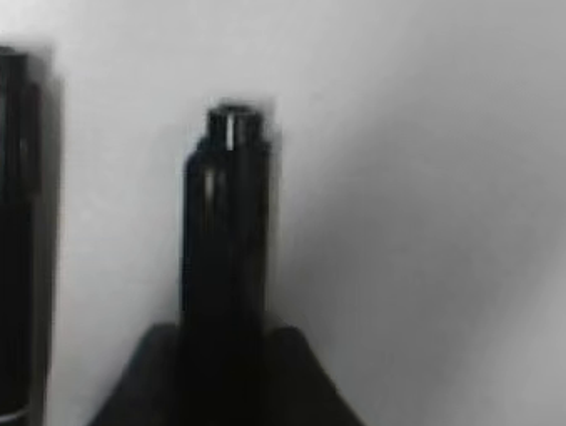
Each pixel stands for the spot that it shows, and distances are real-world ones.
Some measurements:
How far is point (293, 157) to point (202, 401)? Use a full sentence.
The Euclidean distance from point (293, 157) to point (202, 401) measures 0.035 m.
For this image, determine the depth of point (461, 284). Use a full sentence.
As far as I can tell, point (461, 284) is 0.107 m from the camera.
is the camera less than 0.23 m away from point (184, 149)
yep
Find the depth of point (451, 219). Use a full sentence.
Along the camera's viewing axis, point (451, 219) is 0.104 m out.
How far does point (461, 284) sit from point (184, 149)? Use a full sentence.
In the real scene, point (184, 149) and point (461, 284) are separated by 0.039 m, point to point.
i need the depth for point (202, 401)
Use a full sentence.
Relative to the camera, point (202, 401) sits at a depth of 0.109 m.
How much distance separates the camera from point (293, 157)? Use a full sentence.
From the viewpoint of this photo, point (293, 157) is 0.102 m away.
